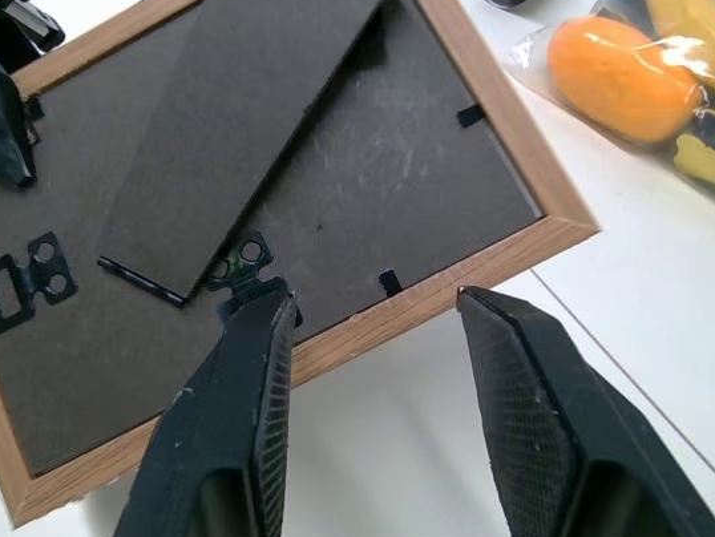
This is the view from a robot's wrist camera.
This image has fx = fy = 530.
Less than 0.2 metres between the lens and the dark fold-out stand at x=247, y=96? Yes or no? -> yes
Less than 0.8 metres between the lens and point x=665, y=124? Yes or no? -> yes
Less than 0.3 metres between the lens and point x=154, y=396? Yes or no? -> yes
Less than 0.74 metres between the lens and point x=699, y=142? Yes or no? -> yes
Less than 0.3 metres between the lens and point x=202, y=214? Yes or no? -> yes
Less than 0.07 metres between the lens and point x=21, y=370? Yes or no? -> no
